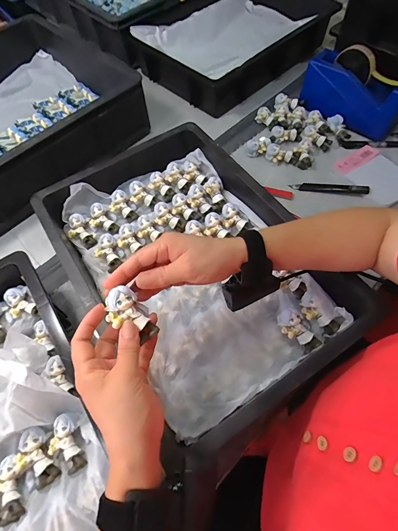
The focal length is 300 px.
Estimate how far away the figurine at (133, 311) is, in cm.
30.7
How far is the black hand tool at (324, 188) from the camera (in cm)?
55.7
